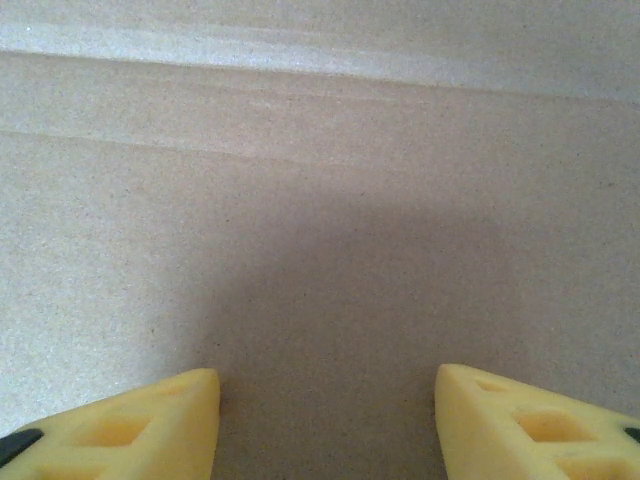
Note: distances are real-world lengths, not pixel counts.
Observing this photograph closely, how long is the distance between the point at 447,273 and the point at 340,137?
0.045 m

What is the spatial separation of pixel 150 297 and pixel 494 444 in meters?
0.084

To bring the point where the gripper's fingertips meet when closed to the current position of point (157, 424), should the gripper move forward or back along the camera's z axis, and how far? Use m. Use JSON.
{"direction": "back", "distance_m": 0.027}

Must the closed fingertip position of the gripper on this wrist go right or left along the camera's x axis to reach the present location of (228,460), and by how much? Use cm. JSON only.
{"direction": "left", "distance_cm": 2.4}

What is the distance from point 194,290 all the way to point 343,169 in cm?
5.0

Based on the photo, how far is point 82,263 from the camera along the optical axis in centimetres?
10.5

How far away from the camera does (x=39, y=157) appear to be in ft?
0.366

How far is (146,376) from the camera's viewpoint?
0.098 m

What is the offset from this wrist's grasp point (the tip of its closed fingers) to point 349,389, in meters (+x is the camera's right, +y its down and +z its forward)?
(0.005, 0.001, 0.002)

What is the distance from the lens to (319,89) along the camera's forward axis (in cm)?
11.0

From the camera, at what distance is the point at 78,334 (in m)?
0.102

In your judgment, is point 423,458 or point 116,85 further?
point 116,85

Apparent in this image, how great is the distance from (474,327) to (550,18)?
0.290 feet

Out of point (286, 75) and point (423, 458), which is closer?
point (423, 458)

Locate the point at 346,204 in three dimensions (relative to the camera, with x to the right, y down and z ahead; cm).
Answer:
(0.7, -1.0, 10.3)

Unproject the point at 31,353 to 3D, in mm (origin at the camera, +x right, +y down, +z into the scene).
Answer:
(-75, 28, 101)

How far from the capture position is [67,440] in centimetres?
6.2

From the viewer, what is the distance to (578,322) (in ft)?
0.309

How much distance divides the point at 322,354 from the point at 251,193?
0.149 ft

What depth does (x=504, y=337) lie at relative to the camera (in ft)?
0.311

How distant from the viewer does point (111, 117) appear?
0.368 ft

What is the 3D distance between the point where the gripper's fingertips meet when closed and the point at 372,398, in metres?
0.011

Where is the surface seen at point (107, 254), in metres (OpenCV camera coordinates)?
(-0.057, 0.003, 0.105)

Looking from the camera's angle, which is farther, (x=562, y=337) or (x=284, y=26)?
(x=284, y=26)
